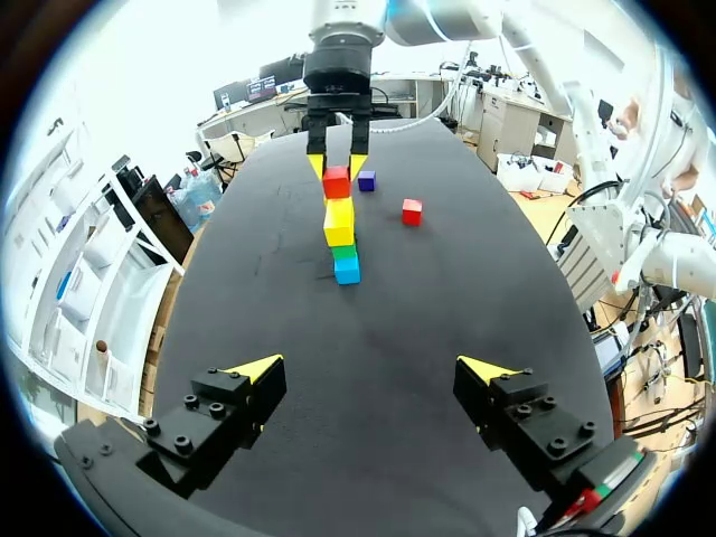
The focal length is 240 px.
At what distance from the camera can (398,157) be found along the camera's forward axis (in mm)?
534

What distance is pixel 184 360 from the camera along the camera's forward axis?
263 mm

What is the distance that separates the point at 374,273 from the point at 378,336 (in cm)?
9.3

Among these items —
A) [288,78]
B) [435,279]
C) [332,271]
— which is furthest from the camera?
[288,78]

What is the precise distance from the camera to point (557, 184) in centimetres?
160.5

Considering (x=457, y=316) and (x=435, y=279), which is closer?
(x=457, y=316)

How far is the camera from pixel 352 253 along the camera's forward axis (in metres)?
0.298

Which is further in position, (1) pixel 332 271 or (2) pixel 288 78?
(2) pixel 288 78

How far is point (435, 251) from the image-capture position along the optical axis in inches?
13.65

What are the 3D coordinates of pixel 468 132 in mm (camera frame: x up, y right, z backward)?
(1575, 1105, -2120)

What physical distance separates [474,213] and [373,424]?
0.378 m

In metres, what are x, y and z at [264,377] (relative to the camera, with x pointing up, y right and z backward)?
(-0.045, -0.046, -0.089)

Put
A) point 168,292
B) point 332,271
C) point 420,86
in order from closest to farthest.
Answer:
point 332,271, point 168,292, point 420,86

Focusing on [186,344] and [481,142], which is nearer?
[186,344]

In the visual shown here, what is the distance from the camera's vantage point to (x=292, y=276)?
0.337 m

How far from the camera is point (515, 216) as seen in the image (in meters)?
0.384

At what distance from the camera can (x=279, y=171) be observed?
54.8 centimetres

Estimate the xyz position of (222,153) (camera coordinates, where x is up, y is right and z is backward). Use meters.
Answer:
(1.072, -1.314, -1.605)

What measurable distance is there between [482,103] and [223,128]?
3.208 meters

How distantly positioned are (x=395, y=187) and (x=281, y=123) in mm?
3082

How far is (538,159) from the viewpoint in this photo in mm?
1632

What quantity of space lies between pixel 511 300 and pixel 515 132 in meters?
2.041

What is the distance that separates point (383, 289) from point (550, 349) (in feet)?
0.830
